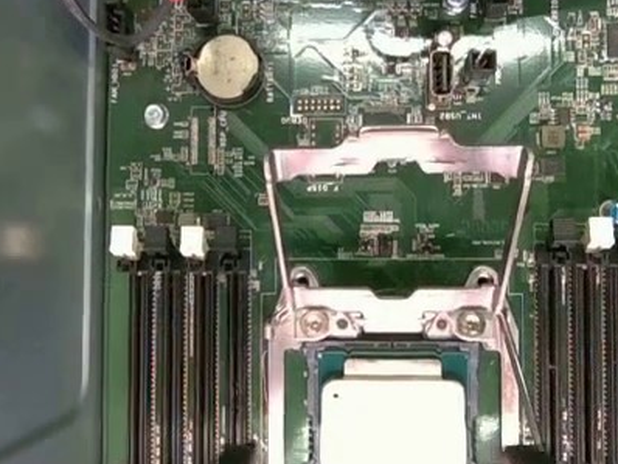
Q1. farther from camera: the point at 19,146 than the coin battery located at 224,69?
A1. No

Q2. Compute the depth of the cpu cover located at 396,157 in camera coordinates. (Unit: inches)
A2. Depth: 7.3 inches.

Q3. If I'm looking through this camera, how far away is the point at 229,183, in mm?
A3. Roughly 194 millimetres.

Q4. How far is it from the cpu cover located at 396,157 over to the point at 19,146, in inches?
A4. 4.1 inches

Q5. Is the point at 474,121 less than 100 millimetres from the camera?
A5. No

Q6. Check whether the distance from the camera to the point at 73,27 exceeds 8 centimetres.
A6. Yes

